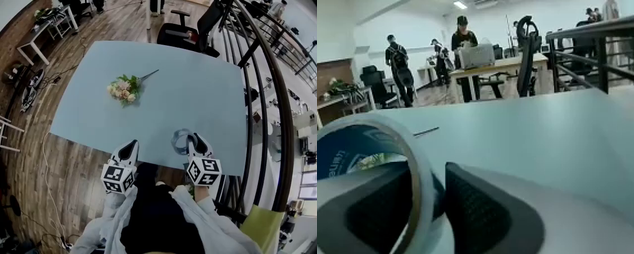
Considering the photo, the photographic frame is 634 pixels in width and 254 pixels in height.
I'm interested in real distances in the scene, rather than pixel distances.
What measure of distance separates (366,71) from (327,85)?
888 mm

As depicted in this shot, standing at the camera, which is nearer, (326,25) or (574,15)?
(326,25)

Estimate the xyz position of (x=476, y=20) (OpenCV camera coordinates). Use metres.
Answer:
(0.179, -3.654, 5.277)

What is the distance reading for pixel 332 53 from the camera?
2.225m

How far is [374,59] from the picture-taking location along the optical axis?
3.393 m

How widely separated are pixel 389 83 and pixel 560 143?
12.440 feet

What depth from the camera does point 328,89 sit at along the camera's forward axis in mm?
2371

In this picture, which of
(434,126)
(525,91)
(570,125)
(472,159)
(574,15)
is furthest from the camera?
(574,15)

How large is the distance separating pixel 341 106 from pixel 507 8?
5.712m

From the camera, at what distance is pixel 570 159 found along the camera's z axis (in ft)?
1.139

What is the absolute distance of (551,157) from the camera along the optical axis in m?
0.364

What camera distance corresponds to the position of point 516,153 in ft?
1.306

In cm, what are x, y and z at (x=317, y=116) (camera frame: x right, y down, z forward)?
(-211.7, -2.1, 171.8)

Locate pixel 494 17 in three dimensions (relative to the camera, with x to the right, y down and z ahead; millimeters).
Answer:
(809, -3644, 5138)

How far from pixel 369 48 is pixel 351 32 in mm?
620

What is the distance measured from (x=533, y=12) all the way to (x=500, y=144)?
6.039 meters

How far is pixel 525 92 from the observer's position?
3.790 ft

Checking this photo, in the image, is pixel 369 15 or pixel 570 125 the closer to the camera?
pixel 570 125

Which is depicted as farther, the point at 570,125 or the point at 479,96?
the point at 479,96

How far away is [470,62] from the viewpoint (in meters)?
2.009

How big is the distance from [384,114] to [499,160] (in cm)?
69.9

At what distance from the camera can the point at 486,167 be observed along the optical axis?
36.8cm

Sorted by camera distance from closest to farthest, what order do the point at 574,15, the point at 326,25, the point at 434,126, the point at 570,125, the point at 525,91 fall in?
the point at 570,125, the point at 434,126, the point at 525,91, the point at 326,25, the point at 574,15
